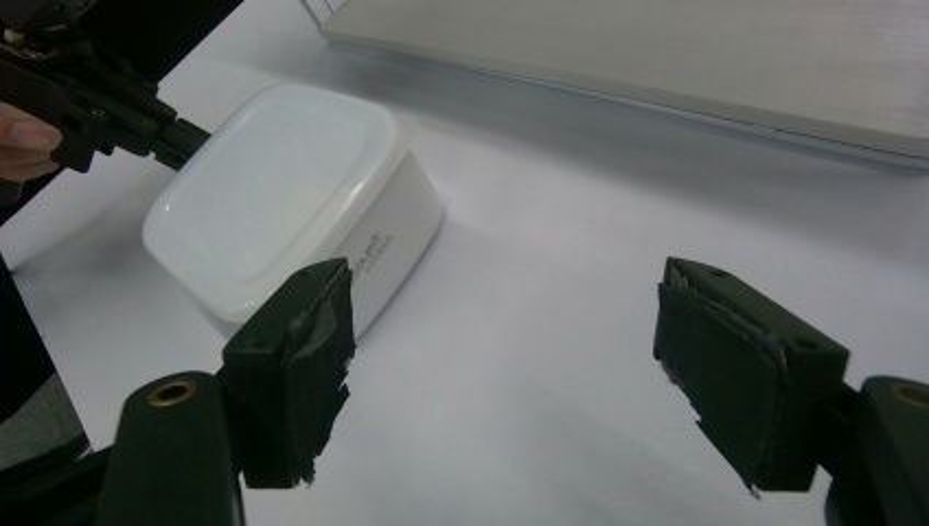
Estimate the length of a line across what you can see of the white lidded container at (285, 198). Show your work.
Physical size ≈ 11.0 cm
Edges: (212, 314), (399, 117)
Apparent size = sqrt((399 - 212)^2 + (314 - 117)^2) = 272 px
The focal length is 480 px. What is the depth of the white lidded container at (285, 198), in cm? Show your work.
Distance from the camera = focal length * physical size / apparent size = 480 * 11.0 / 272 = 19.4 cm
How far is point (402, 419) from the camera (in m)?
0.204
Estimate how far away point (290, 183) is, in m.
0.208
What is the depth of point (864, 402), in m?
0.063
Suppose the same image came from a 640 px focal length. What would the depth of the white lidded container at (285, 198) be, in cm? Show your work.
Distance from the camera = focal length * physical size / apparent size = 640 * 11.0 / 272 = 25.9 cm
